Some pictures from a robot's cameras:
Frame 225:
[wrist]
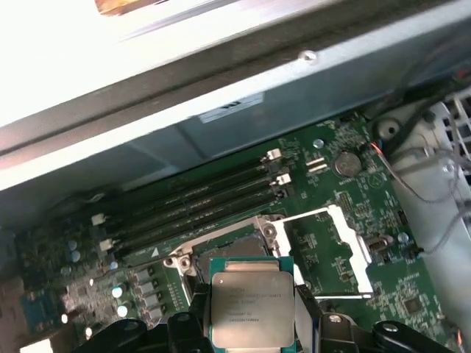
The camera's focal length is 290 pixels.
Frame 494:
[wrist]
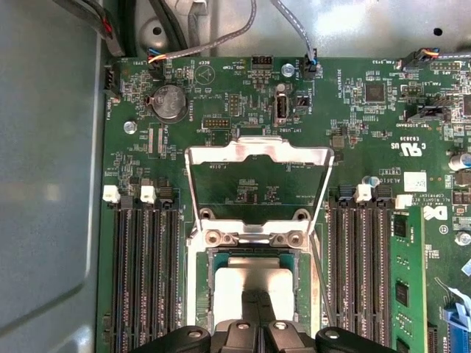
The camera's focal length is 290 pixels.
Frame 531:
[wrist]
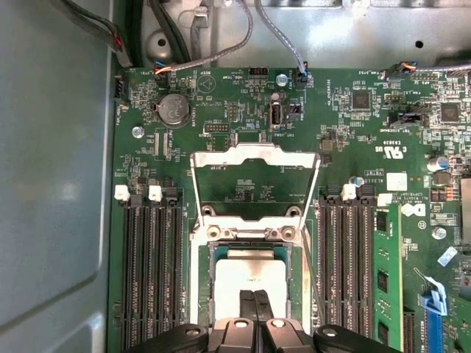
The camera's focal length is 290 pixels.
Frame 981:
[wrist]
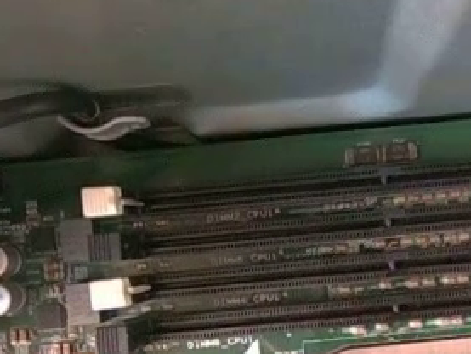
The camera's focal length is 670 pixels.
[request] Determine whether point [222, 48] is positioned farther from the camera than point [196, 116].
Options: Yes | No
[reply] No
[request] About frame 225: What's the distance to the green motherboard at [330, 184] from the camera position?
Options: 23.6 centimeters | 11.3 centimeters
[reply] 23.6 centimeters
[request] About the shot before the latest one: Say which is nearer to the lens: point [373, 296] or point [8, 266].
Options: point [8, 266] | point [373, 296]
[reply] point [8, 266]
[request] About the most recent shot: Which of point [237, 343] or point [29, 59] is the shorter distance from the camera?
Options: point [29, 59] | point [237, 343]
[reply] point [29, 59]
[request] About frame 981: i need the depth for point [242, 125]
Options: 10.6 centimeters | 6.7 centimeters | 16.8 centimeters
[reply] 16.8 centimeters
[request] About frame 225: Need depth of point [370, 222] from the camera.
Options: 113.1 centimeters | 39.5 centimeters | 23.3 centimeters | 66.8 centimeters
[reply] 23.3 centimeters
